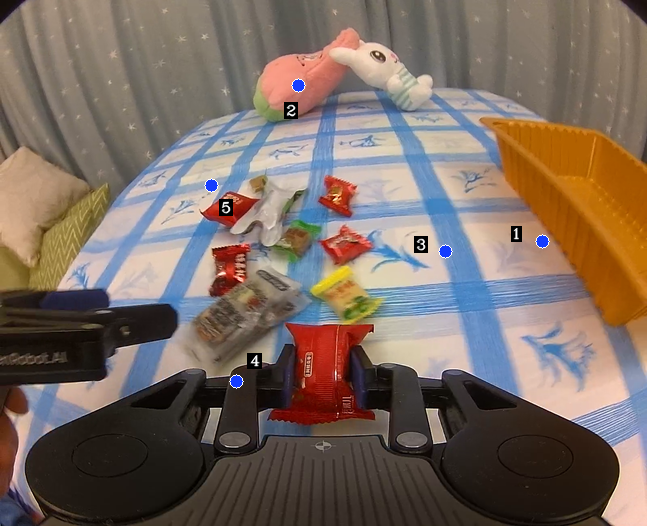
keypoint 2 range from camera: 0.438 meters
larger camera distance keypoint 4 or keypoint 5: Keypoint 5
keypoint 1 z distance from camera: 0.211 meters
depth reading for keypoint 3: 0.222 meters
